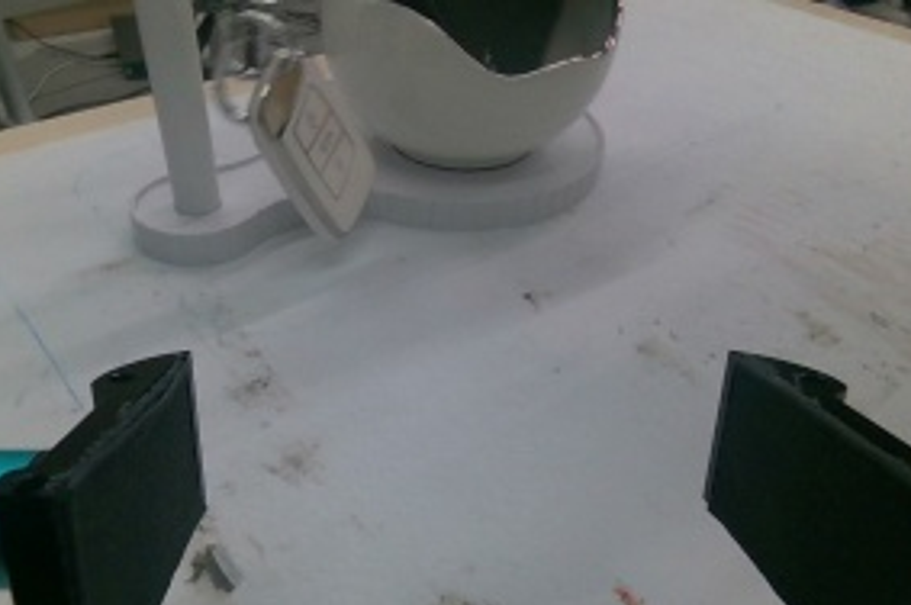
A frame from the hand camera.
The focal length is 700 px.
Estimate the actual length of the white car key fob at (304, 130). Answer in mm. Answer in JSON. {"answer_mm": 68}
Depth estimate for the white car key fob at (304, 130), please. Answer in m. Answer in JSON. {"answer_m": 0.271}
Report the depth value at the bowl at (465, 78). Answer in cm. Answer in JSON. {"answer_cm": 27.6}
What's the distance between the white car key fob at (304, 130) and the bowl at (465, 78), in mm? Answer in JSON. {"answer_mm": 67}
